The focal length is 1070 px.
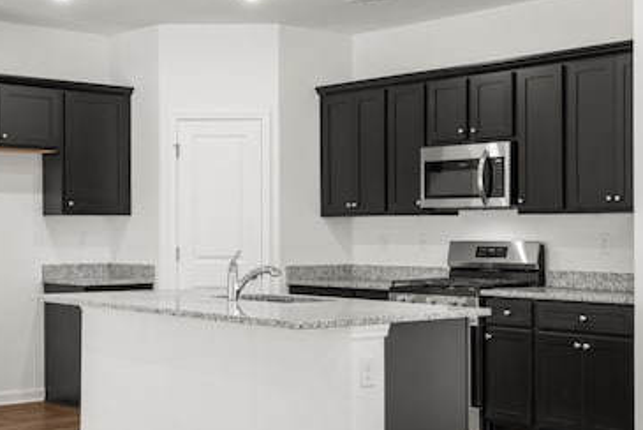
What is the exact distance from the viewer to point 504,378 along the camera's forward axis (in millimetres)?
6241

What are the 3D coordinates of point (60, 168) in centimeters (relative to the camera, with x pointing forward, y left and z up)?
(781, 188, 34)

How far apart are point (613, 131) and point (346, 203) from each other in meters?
2.35

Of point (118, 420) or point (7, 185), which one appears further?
point (7, 185)

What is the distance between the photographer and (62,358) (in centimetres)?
776

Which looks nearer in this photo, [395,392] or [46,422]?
[395,392]

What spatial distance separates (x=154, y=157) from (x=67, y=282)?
3.74 feet

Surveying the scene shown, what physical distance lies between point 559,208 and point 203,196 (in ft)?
8.94

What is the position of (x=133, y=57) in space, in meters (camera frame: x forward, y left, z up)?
(8.17, 1.42, 1.19)

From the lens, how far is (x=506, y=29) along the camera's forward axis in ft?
23.6

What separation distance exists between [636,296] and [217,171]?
3.44m

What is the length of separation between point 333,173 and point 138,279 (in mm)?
1652

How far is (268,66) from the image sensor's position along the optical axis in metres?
7.82

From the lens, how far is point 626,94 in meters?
5.95

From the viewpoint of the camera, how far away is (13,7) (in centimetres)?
731

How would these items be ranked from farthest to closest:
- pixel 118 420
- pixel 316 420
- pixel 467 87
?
pixel 467 87
pixel 118 420
pixel 316 420

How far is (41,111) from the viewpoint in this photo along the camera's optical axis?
25.1 feet

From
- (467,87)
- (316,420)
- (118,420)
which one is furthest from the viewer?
(467,87)

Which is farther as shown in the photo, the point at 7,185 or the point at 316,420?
the point at 7,185

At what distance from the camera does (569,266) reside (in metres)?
6.70

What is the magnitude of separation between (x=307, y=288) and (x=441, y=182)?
51.0 inches

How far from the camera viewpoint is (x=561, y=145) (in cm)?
632

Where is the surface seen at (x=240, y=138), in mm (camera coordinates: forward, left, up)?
(7820, 587, 556)
